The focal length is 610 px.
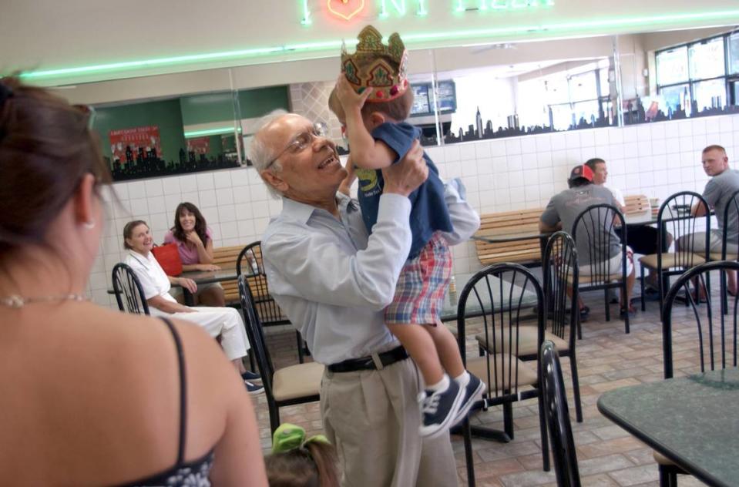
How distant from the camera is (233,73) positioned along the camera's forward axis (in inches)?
225

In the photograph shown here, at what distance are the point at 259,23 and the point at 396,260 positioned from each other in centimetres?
491

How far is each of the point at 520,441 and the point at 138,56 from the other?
4.68 m

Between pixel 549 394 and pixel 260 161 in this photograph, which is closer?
pixel 549 394

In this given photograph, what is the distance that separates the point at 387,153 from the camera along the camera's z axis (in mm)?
1413

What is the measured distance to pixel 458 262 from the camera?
19.9ft

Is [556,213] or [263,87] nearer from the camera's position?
[556,213]

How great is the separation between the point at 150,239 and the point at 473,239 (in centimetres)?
295

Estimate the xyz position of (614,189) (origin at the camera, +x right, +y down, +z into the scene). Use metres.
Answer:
(2.24, -0.50, 5.60)

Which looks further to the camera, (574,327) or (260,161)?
(574,327)

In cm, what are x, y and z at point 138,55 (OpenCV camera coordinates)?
(-210, -171, 555)

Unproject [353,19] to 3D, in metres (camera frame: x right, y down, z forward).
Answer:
(-0.15, -2.10, 5.73)

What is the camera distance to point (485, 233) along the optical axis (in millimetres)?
5574

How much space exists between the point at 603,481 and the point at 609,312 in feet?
8.16

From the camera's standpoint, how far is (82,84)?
5539mm

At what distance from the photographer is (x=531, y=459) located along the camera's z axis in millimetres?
2746

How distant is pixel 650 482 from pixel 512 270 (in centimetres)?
99

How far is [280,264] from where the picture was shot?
1.41 metres

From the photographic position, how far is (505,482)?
2555 millimetres

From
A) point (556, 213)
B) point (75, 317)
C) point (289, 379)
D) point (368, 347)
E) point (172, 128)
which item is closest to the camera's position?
point (75, 317)

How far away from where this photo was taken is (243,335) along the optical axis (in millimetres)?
4152

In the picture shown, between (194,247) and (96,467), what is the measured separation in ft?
14.7

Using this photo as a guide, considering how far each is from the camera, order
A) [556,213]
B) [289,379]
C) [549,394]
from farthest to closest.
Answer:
[556,213] > [289,379] > [549,394]
